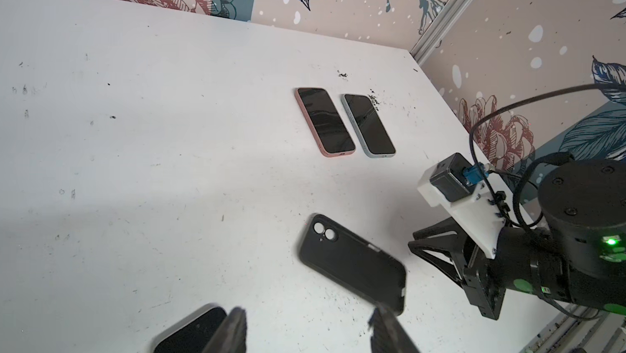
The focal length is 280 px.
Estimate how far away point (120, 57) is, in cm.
42.9
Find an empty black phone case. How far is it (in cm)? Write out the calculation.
Pixel: (352, 260)
Edges: (302, 232), (405, 293)
Size in the image = sqrt((405 - 302)**2 + (293 - 232)**2) = 120 px
Physical size ~ 16.7 cm
Depth = focal length * physical size / size in the image = 280 * 16.7 / 120 = 39.0 cm
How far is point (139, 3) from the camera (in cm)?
51.3
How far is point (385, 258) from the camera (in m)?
0.41
